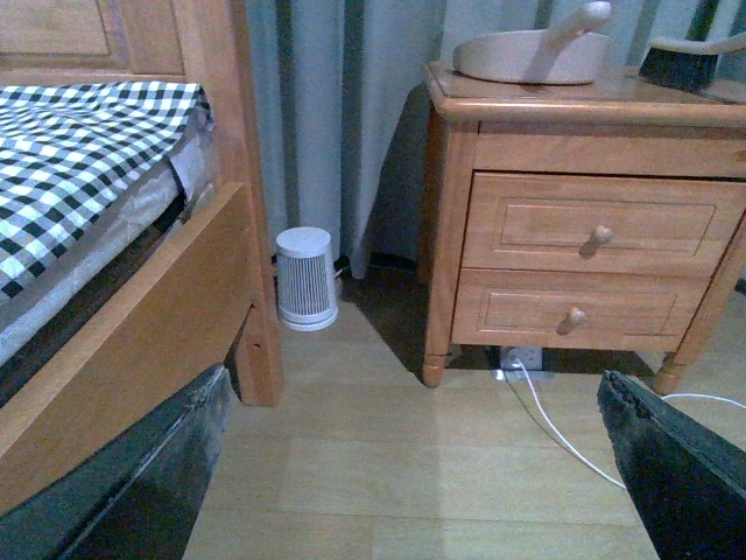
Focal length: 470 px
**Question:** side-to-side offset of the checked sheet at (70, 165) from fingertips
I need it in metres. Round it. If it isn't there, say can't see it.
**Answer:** 0.22 to the left

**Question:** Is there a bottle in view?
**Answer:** no

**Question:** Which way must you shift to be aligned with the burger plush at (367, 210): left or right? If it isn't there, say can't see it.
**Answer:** can't see it

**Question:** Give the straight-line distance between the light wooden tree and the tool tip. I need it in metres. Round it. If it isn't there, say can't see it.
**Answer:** can't see it

